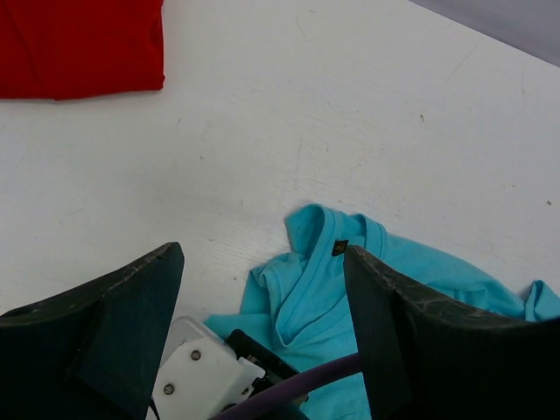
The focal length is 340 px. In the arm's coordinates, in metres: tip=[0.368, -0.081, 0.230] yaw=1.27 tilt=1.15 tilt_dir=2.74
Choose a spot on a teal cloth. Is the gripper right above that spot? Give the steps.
Teal cloth: at (294, 306)
Spot straight below the gripper: (221, 280)
Offset right in the image ~ 0.069 m
Offset up in the image ~ -0.026 m
Image right, in the arm's axes = (cos(yaw), sin(yaw)) = (cos(1.27), sin(1.27)) = (0.296, 0.955)
Image up, in the arm's axes = (-sin(yaw), cos(yaw)) = (-0.955, 0.296)
Move = offset right * image right + offset up * image up = 0.069 * (0.296, 0.955) + (-0.026) * (-0.955, 0.296) = (0.045, 0.058) m
Target = tip + move = (0.368, -0.081) + (0.045, 0.058) = (0.413, -0.023) m
Distance to move = sqrt(0.045**2 + 0.058**2) = 0.073 m
Lined up (within 0.02 m)? 0.073 >= 0.02, so no
